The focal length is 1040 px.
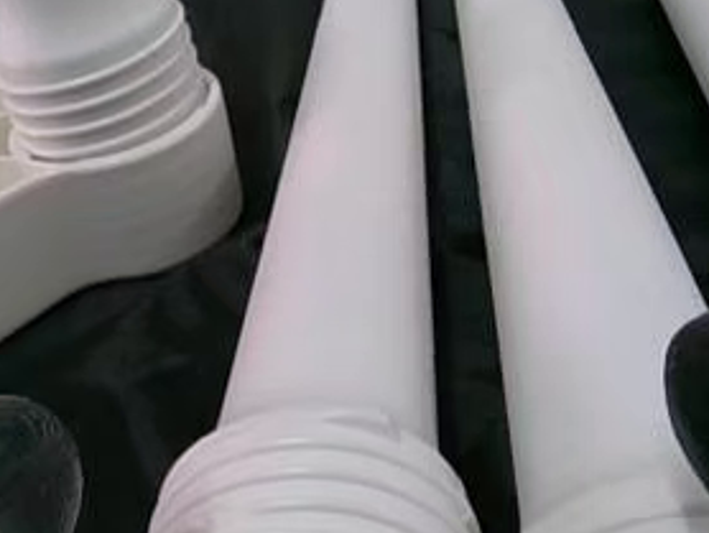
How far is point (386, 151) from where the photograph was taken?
7.59 inches

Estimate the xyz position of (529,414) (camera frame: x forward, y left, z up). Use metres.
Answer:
(0.137, -0.023, -0.020)

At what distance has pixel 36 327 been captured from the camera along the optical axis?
20.6cm

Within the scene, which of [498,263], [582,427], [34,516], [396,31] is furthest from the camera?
[396,31]

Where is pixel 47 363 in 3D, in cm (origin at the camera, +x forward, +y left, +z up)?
(19.7, 6.0, -1.9)

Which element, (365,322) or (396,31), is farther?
(396,31)

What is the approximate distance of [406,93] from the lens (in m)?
0.221

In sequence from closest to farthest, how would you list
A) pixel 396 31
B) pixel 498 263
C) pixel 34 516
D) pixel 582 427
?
pixel 34 516, pixel 582 427, pixel 498 263, pixel 396 31

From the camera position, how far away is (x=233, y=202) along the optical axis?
224 mm

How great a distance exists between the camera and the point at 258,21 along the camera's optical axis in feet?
1.067

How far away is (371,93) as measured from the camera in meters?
0.214

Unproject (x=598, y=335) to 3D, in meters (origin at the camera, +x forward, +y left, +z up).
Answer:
(0.140, -0.032, -0.009)

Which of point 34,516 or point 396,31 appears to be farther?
point 396,31

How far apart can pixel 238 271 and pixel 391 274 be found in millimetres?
60

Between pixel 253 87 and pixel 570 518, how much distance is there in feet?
0.648

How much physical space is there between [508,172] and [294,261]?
4.6 centimetres

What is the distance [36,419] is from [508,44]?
0.524ft

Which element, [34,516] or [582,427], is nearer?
[34,516]

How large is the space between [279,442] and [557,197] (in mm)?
73

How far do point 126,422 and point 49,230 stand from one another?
4.3cm

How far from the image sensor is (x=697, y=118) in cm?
24.1

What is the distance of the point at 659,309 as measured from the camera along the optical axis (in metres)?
0.143

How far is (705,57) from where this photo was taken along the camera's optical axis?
22.5 centimetres
